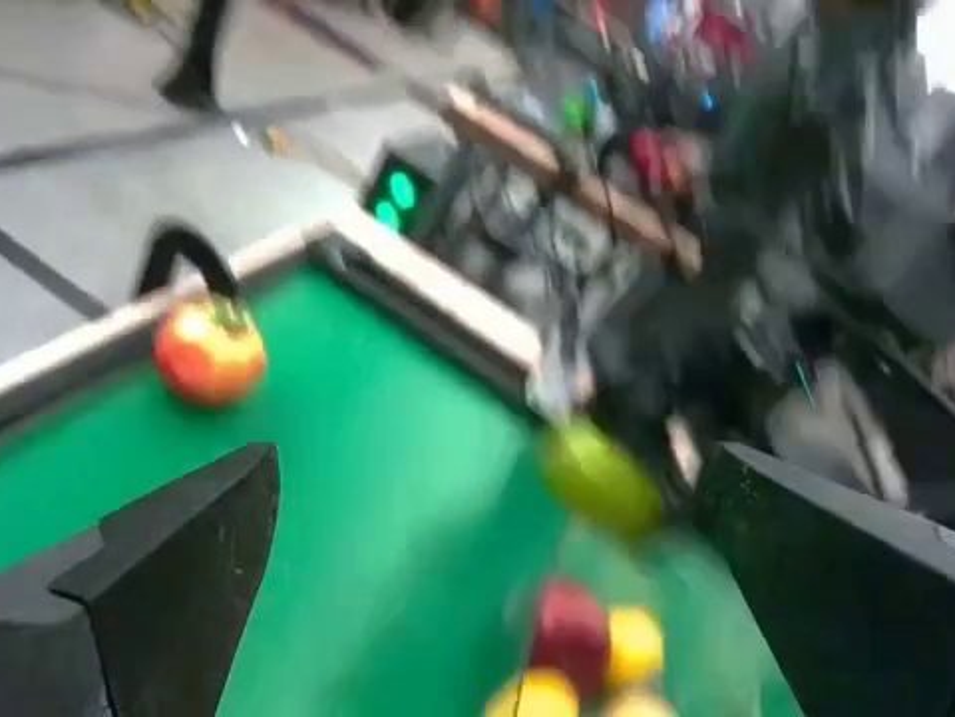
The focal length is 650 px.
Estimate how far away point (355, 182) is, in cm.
305.3
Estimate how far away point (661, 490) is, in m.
0.37
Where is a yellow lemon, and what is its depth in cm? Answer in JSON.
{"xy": [633, 628], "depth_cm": 47.8}
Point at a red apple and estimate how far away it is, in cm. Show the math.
Location: (572, 620)
Opposite edges: (567, 673), (580, 586)
Span in pixels = √((580 - 567)² + (673 - 586)²) = 88 px
Real span ≈ 5.7 cm
Distance = focal length · real span / span in pixels = 650 · 5.7 / 88 = 42.1 cm
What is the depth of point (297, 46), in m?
4.12
